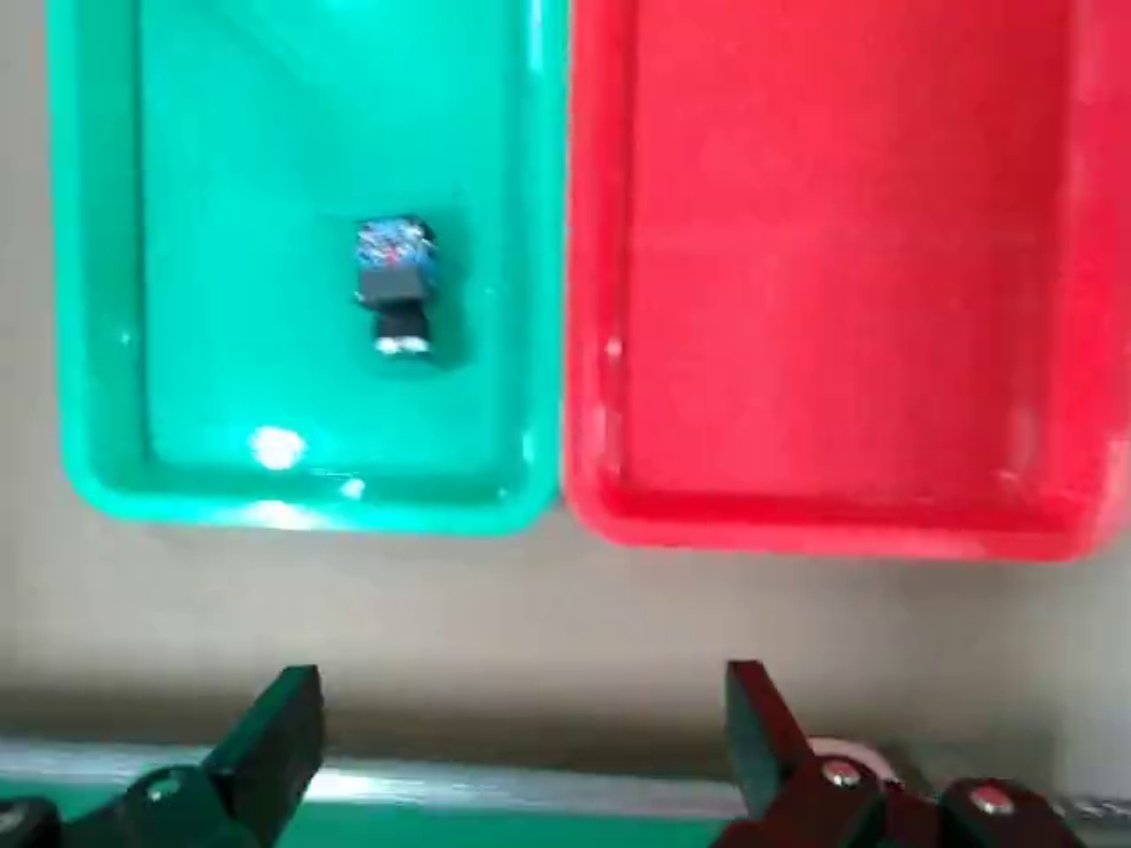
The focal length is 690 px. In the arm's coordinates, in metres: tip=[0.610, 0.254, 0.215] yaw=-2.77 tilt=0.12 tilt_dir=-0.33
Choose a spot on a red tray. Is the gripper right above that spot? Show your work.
Red tray: pixel (831, 265)
Spot straight below the gripper: (584, 524)
Gap right in the picture ≈ 0.123 m
Gap up in the picture ≈ 0.127 m
Picture right, in the arm's axes = (cos(yaw), sin(yaw)) = (cos(-2.77), sin(-2.77)) = (-0.932, -0.363)
Picture up, in the arm's axes = (-sin(yaw), cos(yaw)) = (0.363, -0.932)
Move = gap right × picture right + gap up × picture up = 0.123 × (-0.932, -0.363) + 0.127 × (0.363, -0.932) = (-0.069, -0.163) m
New position = tip + move = (0.610, 0.254) + (-0.069, -0.163) = (0.541, 0.091) m
Distance to move = √((-0.069)² + (-0.163)²) = 0.177 m
Lined up (within 0.02 m)? 0.177 ≥ 0.02, so no
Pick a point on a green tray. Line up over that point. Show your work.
Green tray: pixel (212, 407)
Spot straight below the gripper: (584, 524)
Gap right in the picture ≈ -0.209 m
Gap up in the picture ≈ 0.060 m
Picture right, in the arm's axes = (cos(yaw), sin(yaw)) = (cos(-2.77), sin(-2.77)) = (-0.932, -0.363)
Picture up, in the arm's axes = (-sin(yaw), cos(yaw)) = (0.363, -0.932)
Move = gap right × picture right + gap up × picture up = -0.209 × (-0.932, -0.363) + 0.060 × (0.363, -0.932) = (0.217, 0.020) m
New position = tip + move = (0.610, 0.254) + (0.217, 0.020) = (0.827, 0.274) m
Distance to move = √(0.217² + 0.020²) = 0.218 m
Lined up to begin with (within 0.02 m)? 0.218 ≥ 0.02, so no
